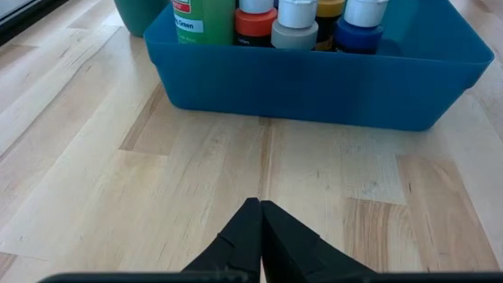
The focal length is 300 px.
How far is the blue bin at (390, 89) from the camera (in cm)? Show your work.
True size ≈ 23.7 cm
Opposite edges: (153, 62), (490, 62)
Size in the image = 490 - 153 = 337 px
Depth = focal length · true size / size in the image = 300 · 23.7 / 337 = 21.1 cm
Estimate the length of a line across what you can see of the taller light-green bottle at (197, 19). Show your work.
True size ≈ 4.4 cm
Opposite edges: (176, 19), (233, 19)
Size in the image = 233 - 176 = 57 px
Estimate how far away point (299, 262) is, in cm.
6.3
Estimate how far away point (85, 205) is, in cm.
20.6
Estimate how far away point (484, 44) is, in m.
0.205
